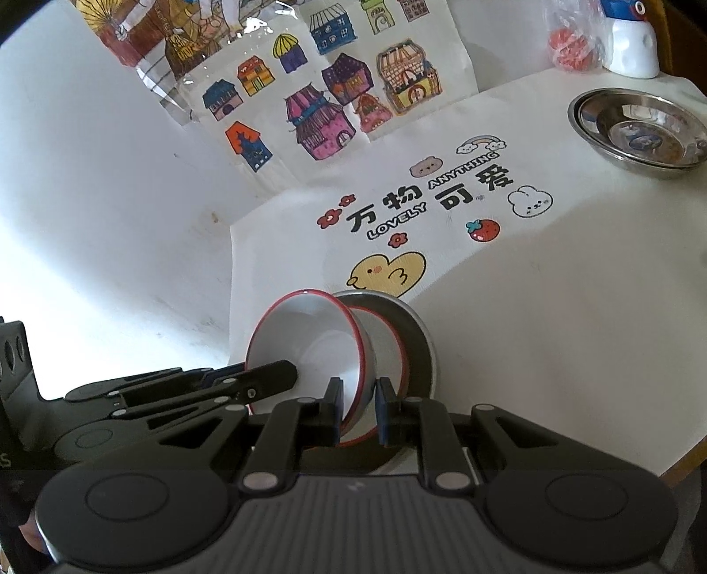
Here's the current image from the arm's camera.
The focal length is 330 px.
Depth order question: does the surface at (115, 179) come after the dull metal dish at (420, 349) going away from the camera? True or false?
True
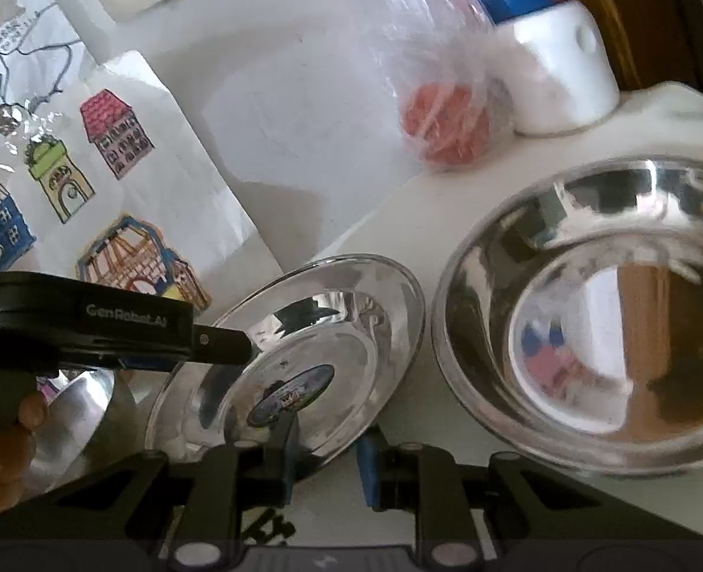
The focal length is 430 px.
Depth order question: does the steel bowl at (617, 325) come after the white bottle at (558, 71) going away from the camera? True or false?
False
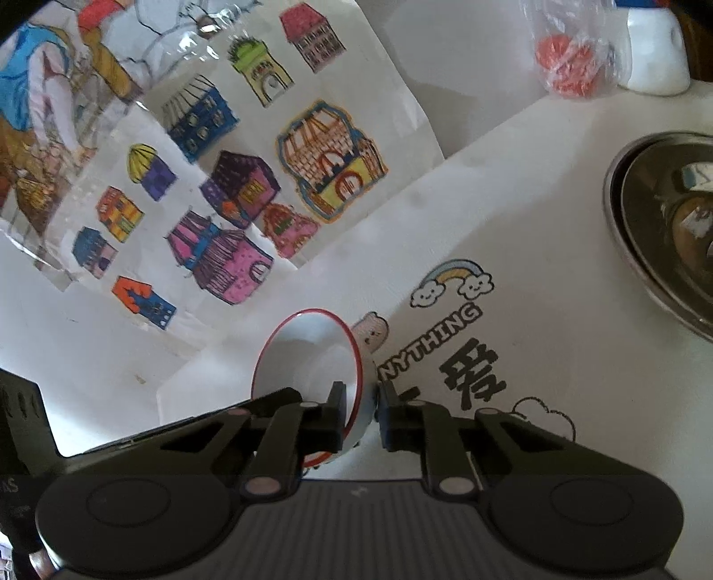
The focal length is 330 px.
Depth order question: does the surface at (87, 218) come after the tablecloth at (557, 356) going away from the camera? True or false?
True
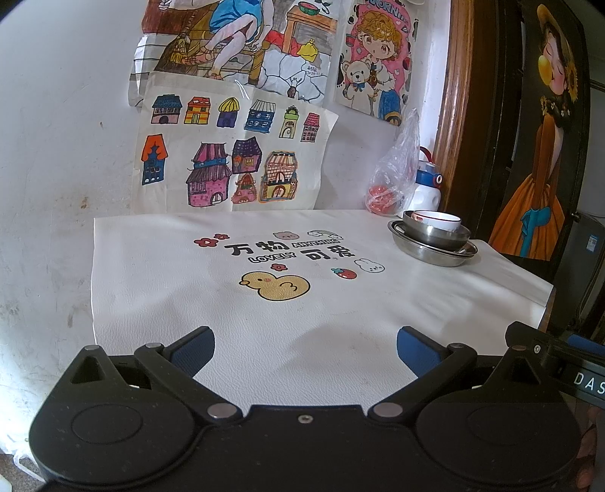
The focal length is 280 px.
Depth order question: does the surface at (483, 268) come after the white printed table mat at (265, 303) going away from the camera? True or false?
True
